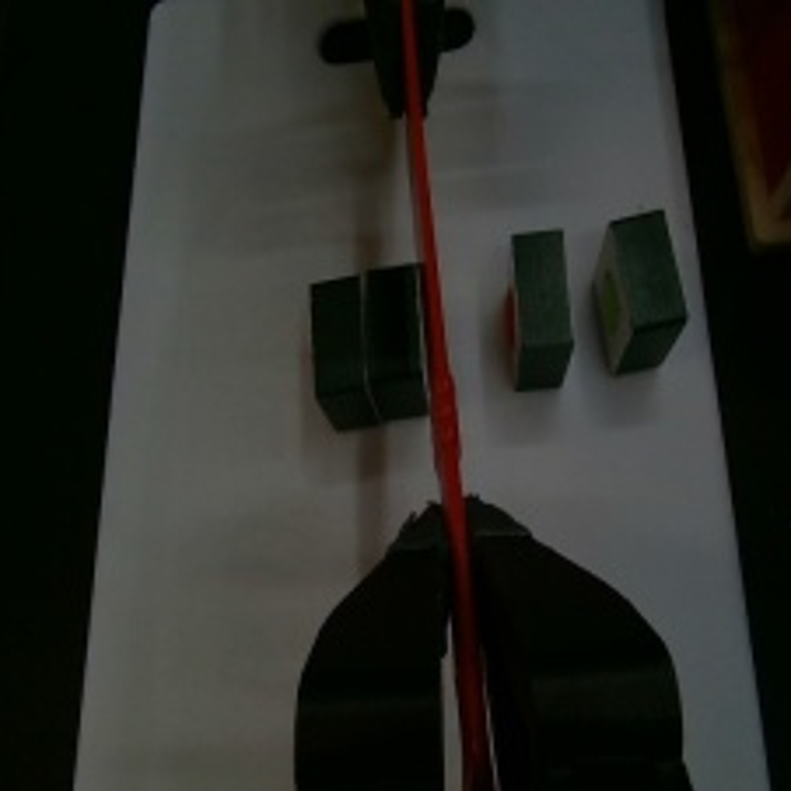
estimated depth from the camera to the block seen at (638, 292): 20.2 centimetres
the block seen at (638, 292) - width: 3.5 centimetres
